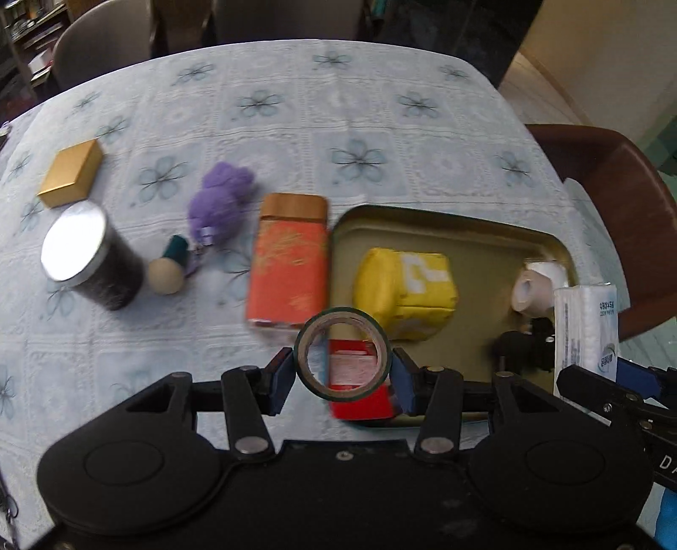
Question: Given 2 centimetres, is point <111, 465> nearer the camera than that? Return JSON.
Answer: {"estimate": false}

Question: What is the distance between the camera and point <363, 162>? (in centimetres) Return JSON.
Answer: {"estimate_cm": 37.8}

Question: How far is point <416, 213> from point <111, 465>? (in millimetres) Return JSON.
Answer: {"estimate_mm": 315}

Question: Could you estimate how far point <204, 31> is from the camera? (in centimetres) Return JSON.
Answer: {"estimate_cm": 70.4}

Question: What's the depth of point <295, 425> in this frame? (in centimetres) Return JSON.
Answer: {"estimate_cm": 25.5}

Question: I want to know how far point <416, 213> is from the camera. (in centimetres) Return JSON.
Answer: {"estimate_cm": 31.4}

